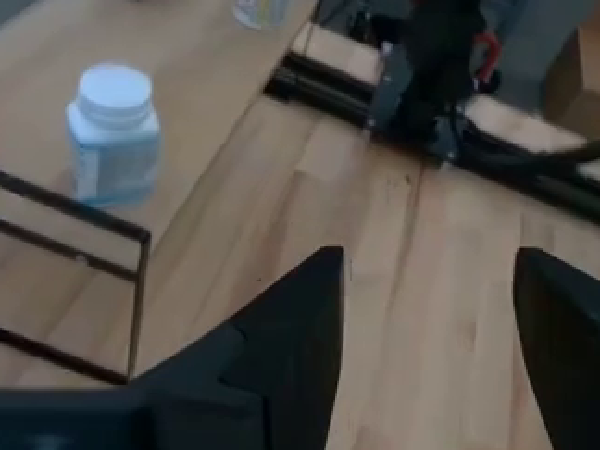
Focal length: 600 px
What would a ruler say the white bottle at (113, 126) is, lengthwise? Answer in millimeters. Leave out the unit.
90

